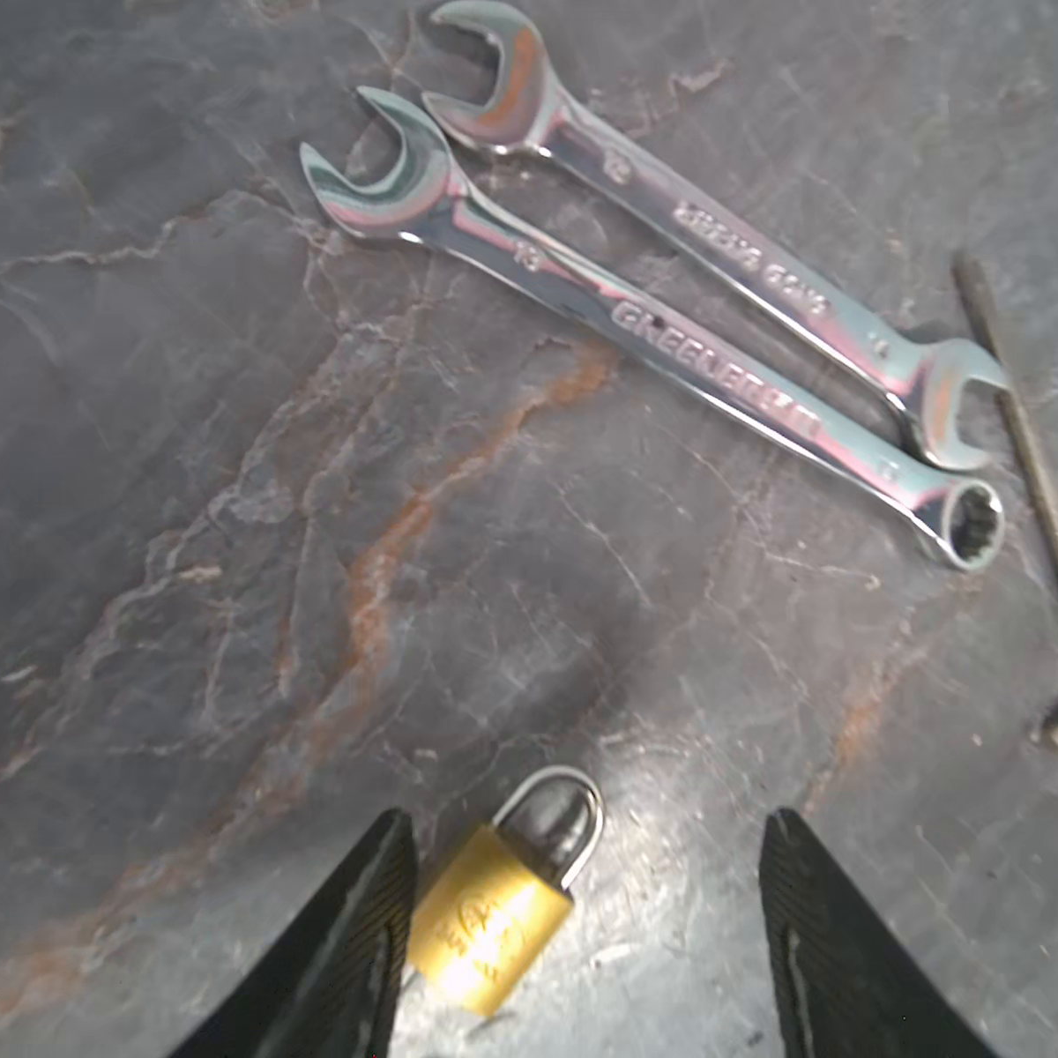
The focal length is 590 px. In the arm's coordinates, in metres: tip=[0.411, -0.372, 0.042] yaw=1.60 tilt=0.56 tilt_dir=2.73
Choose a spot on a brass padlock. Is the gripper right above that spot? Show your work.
Brass padlock: at (493, 924)
Spot straight below the gripper: (544, 781)
Offset right in the image: about -0.012 m
Offset up in the image: about -0.018 m
Image right, in the arm's axes = (cos(yaw), sin(yaw)) = (cos(1.60), sin(1.60)) = (-0.029, 1.000)
Image up, in the arm's axes = (-sin(yaw), cos(yaw)) = (-1.000, -0.029)
Move = offset right * image right + offset up * image up = -0.012 * (-0.029, 1.000) + (-0.018) * (-1.000, -0.029) = (0.018, -0.011) m
Target = tip + move = (0.411, -0.372) + (0.018, -0.011) = (0.429, -0.383) m
Length of the move = sqrt(0.018^2 + (-0.011)^2) = 0.021 m
Lined up (within 0.02 m)? 0.021 >= 0.02, so no
